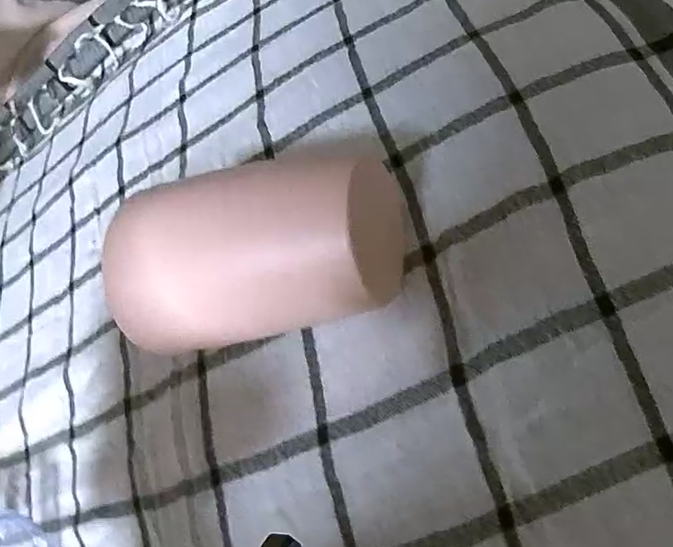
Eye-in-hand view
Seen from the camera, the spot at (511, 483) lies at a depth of 6.6 inches.
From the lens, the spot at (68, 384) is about 12.7 inches away.
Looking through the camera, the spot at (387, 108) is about 10.6 inches away.
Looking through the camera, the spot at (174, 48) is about 17.0 inches away.
